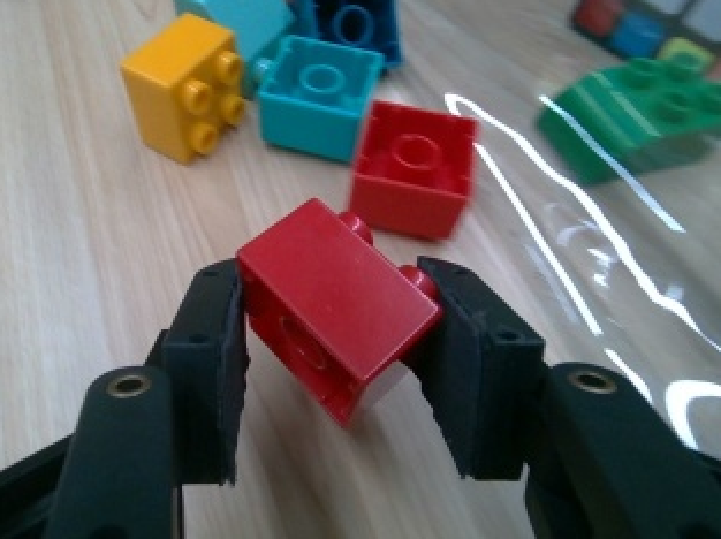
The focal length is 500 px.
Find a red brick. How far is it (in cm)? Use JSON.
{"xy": [337, 302], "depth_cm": 8.3}
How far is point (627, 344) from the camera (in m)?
0.133
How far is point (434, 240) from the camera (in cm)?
15.0
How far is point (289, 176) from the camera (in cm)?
16.3
